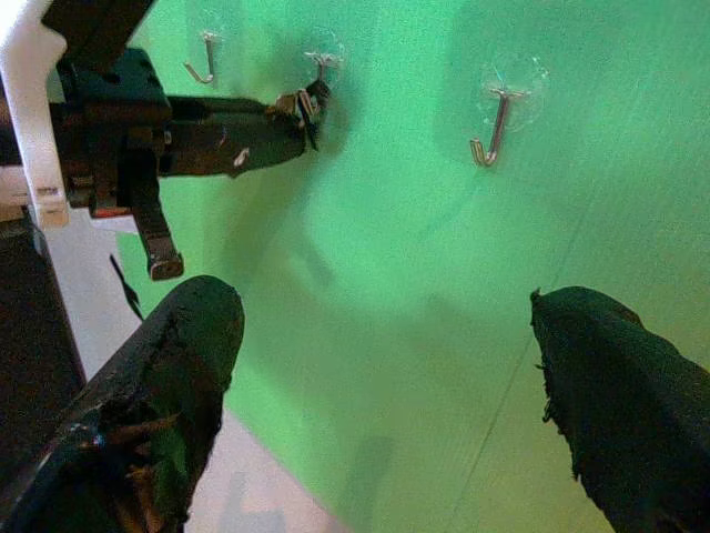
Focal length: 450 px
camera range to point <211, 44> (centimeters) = 26
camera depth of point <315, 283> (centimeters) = 26
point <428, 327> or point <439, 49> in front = point <439, 49>
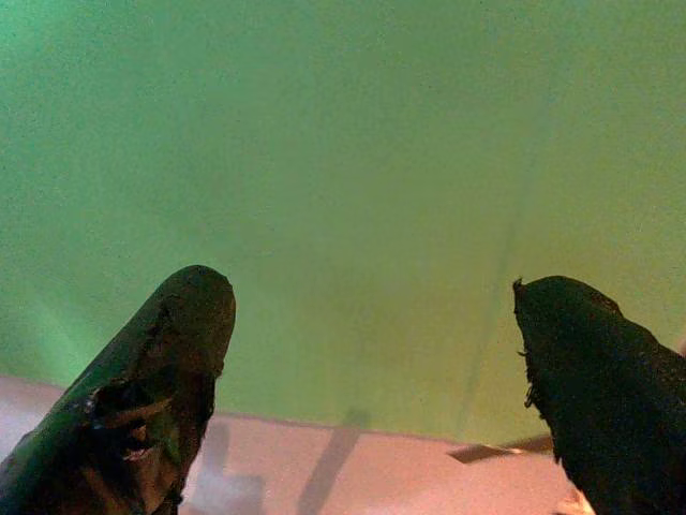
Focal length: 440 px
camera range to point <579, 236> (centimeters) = 16
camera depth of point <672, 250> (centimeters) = 15
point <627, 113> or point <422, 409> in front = point <627, 113>
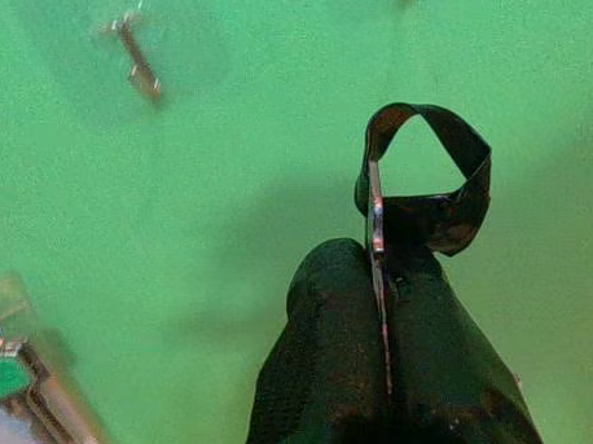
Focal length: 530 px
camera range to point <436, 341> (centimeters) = 7
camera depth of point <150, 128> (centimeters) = 19
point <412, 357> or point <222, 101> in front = point <412, 357>
